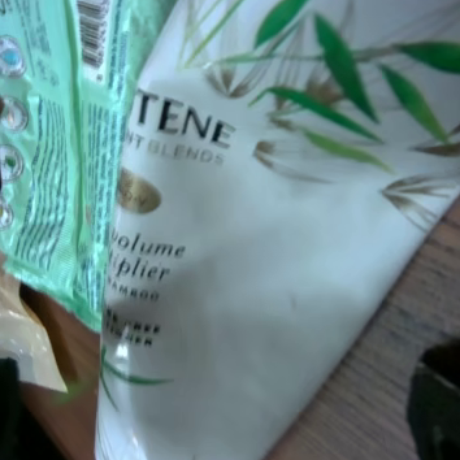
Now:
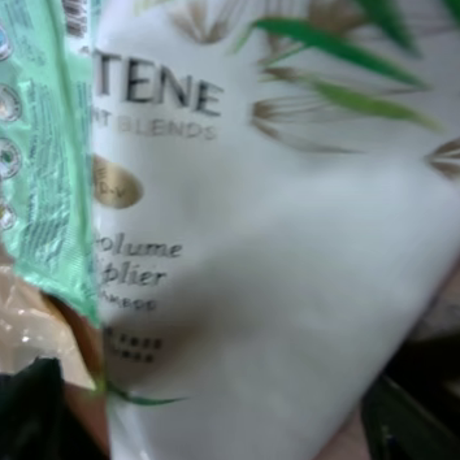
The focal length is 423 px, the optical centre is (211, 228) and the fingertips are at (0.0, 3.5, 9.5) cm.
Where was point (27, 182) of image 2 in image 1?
[28, 186]
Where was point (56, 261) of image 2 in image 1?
[49, 260]
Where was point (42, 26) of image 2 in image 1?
[59, 53]
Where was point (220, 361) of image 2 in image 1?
[207, 346]
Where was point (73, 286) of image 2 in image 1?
[63, 283]
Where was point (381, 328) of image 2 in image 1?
[341, 323]
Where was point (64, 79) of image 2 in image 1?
[75, 100]
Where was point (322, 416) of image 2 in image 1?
[290, 400]
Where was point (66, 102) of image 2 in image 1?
[75, 118]
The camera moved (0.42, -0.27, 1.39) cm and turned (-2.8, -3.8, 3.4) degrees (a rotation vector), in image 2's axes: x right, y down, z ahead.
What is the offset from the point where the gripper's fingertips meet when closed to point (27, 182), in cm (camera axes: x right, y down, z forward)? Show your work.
Match in image 1: (28, 186)
Lens distortion: small
With the camera's turn undone = (28, 186) rotated by (2.8, 3.8, -3.4) degrees = (57, 176)
Parallax in x = 57 - 27 = 30 px
Pixels from centre = 57 - 211 = -154 px
Depth = (focal length · move right - pixels from centre · move ahead) / parallax = (423 · 0.42 - (-154) · 1.39) / 30 = (177.66 - (-214.06)) / 30 = 391.72 / 30 = 13.1 cm
Right of the camera = (x - centre x) · depth / focal length = (27 - 211) · 13.1 / 423 = -5.7 cm
Down from the camera = (y - centre y) · depth / focal length = (182 - 228) · 13.1 / 423 = -1.4 cm
Offset = (right, down, depth) - fingertips = (-5.7, -1.4, 13.1) - (0.0, 3.5, 9.5) = (-5.7, -4.9, 3.6) cm
If I closed now, would that point be between the fingertips? no
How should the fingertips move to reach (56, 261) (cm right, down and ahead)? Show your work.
Match in image 1: (49, 260)
Lens distortion: small
With the camera's turn undone = (49, 260) rotated by (2.8, 3.8, -3.4) degrees = (82, 247)
Parallax in x = 82 - 56 = 26 px
Pixels from centre = 82 - 211 = -129 px
Depth = (focal length · move right - pixels from centre · move ahead) / parallax = (423 · 0.42 - (-129) · 1.39) / 26 = (177.66 - (-179.31)) / 26 = 356.97 / 26 = 13.7 cm
Right of the camera = (x - centre x) · depth / focal length = (56 - 211) · 13.7 / 423 = -5.0 cm
Down from the camera = (y - centre y) · depth / focal length = (261 - 228) · 13.7 / 423 = 1.1 cm
Offset = (right, down, depth) - fingertips = (-5.0, 1.1, 13.7) - (0.0, 3.5, 9.5) = (-5.0, -2.4, 4.2) cm
If I closed now, would that point be between the fingertips? no
